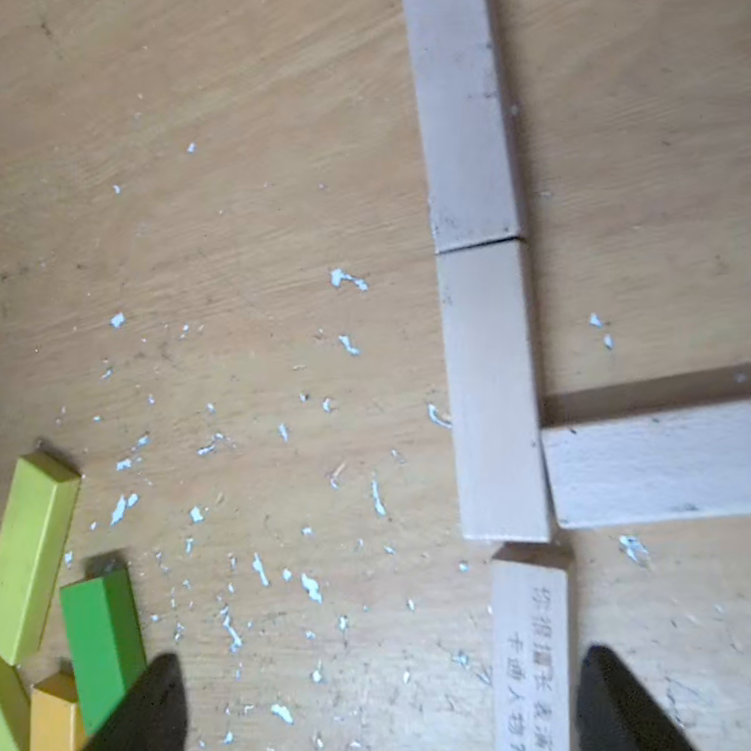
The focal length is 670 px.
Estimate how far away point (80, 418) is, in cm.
31.8
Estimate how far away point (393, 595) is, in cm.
24.5
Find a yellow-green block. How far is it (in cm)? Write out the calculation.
Position in the image: (45, 487)
Opposite edges: (4, 658), (51, 457)
Span in the image = sqrt((51 - 4)^2 + (658 - 457)^2) = 206 px
True span: about 9.5 cm
Depth = focal length * true span / span in the image = 670 * 9.5 / 206 = 30.9 cm
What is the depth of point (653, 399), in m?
0.207
